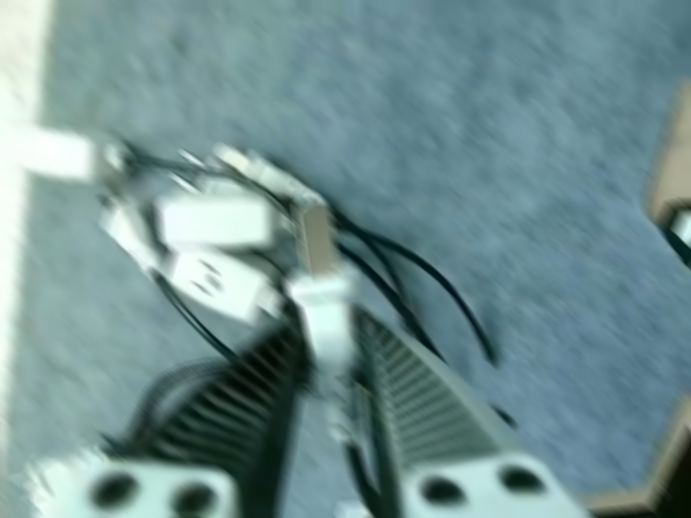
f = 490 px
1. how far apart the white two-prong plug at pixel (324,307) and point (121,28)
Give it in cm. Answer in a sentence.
Point (121,28) lies at a distance from the white two-prong plug at pixel (324,307) of about 21.7 cm.
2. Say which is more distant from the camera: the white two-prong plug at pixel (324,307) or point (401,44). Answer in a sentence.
Checking the white two-prong plug at pixel (324,307) against point (401,44), the farther from the camera turns out to be point (401,44).
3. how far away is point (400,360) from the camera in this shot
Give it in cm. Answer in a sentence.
The camera is separated from point (400,360) by 10.8 cm.
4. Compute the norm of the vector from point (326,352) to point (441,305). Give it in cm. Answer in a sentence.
Taking depth into account, point (326,352) and point (441,305) are 13.0 cm apart.
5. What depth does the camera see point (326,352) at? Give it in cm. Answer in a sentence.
From the viewpoint of this photo, point (326,352) is 12.3 cm away.
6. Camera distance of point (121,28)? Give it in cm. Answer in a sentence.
Looking through the camera, point (121,28) is about 25.3 cm away.
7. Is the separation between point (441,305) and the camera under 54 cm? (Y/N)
Y
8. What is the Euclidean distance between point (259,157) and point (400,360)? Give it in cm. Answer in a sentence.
The 3D distance between point (259,157) and point (400,360) comes to 15.8 cm.
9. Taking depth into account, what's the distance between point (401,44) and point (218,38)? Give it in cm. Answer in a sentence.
The vector from point (401,44) to point (218,38) has a length of 9.1 cm.
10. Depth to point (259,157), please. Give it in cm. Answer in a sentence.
Judging by eye, point (259,157) is 23.7 cm from the camera.
